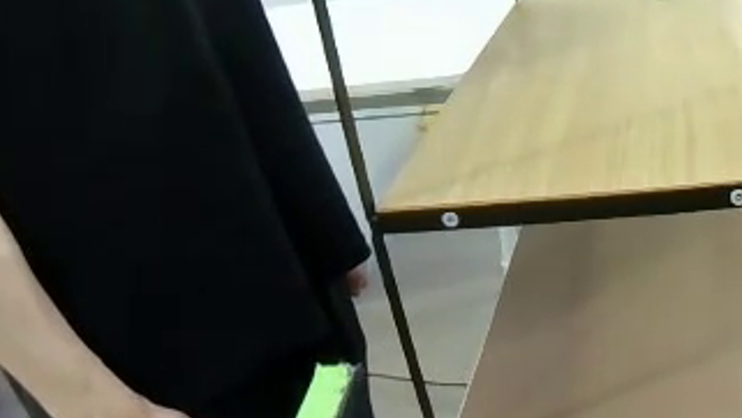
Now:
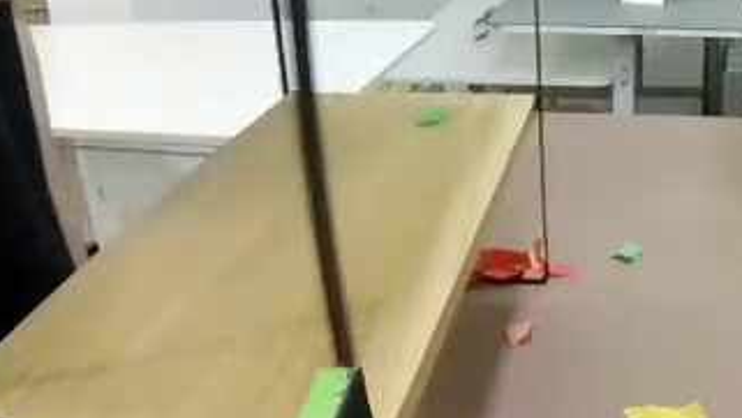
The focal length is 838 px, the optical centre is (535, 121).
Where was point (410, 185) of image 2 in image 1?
[692, 27]
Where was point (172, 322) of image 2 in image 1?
[566, 122]
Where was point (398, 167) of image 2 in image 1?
[670, 20]
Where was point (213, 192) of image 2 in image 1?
[520, 53]
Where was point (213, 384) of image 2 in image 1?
[642, 145]
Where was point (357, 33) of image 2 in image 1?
out of view
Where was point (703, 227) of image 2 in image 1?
out of view
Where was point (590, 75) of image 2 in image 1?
hidden
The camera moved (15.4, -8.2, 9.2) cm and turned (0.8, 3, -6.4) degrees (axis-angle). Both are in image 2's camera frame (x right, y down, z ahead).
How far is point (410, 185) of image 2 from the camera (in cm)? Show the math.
Match in image 1: (692, 27)
Lens distortion: small
Without the rotation = (692, 27) rotated by (-0.8, -3, 6.4) degrees = (656, 55)
Disparity in x = 656 - 410 = 246 px
Pixels from centre = 656 - 535 = 121 px
Depth = (focal length * move right - pixels from centre * move ahead) / disparity = (838 * 15.4 - 121 * 9.2) / 246 = (12905.2 - 1113.2) / 246 = 11792 / 246 = 47.9 cm
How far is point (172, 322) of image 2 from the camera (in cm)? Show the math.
Match in image 1: (566, 122)
Lens distortion: too large to triangulate
Depth ≈ 34.0 cm
